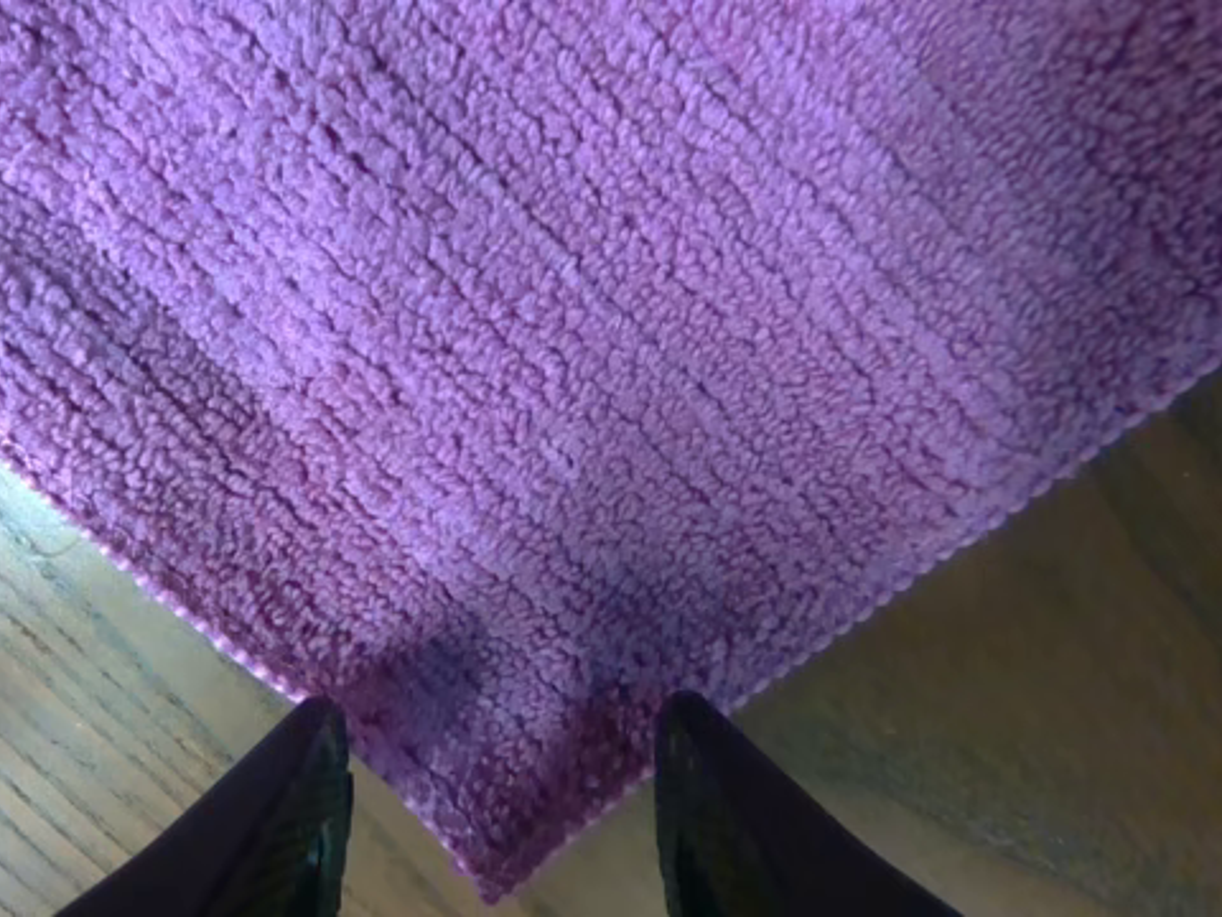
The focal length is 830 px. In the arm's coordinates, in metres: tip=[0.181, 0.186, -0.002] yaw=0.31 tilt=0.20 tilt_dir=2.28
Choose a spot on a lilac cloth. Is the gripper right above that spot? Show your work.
Lilac cloth: pixel (530, 332)
Going straight down, the gripper lands at: (495, 716)
Offset right in the image ~ 0.004 m
Offset up in the image ~ 0.047 m
Image right, in the arm's axes = (cos(yaw), sin(yaw)) = (cos(0.31), sin(0.31)) = (0.952, 0.305)
Image up, in the arm's axes = (-sin(yaw), cos(yaw)) = (-0.305, 0.952)
Move = offset right * image right + offset up * image up = 0.004 * (0.952, 0.305) + 0.047 * (-0.305, 0.952) = (-0.011, 0.046) m
Target = tip + move = (0.181, 0.186) + (-0.011, 0.046) = (0.170, 0.232) m
Distance to move = sqrt((-0.011)**2 + 0.046**2) = 0.047 m
Lined up (within 0.02 m)? 0.047 >= 0.02, so no
